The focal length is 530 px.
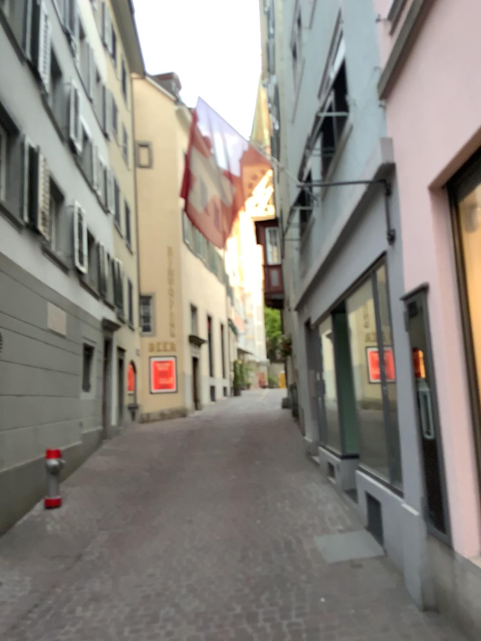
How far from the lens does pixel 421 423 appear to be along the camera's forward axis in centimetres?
337

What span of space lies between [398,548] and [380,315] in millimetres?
1753

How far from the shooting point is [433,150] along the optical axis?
3.02 metres

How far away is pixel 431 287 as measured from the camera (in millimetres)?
3160

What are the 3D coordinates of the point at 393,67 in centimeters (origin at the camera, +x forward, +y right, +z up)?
(378, 109, 181)

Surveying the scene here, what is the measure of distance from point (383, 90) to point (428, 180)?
1.38 meters

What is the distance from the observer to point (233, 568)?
4.42 meters

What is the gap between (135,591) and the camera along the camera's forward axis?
421 cm

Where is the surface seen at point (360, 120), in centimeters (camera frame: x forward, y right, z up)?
(451, 102, 170)

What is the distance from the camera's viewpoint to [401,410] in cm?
376

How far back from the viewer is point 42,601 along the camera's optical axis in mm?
4168

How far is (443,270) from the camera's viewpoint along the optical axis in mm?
3070

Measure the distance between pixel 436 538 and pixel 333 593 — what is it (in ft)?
3.22

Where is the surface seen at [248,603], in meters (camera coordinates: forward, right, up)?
(3.74, 0.05, -2.03)

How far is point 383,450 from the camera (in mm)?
4496
